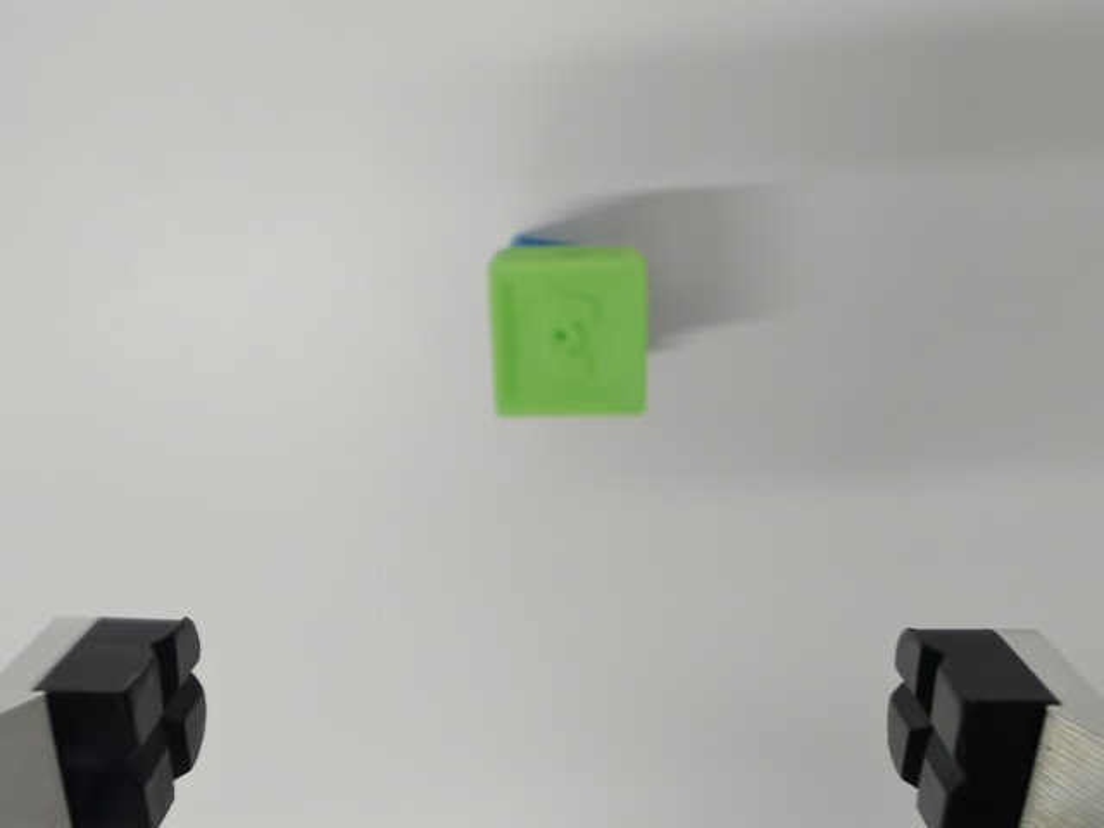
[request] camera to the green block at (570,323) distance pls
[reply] 306 mm.
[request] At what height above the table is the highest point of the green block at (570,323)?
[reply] 105 mm.
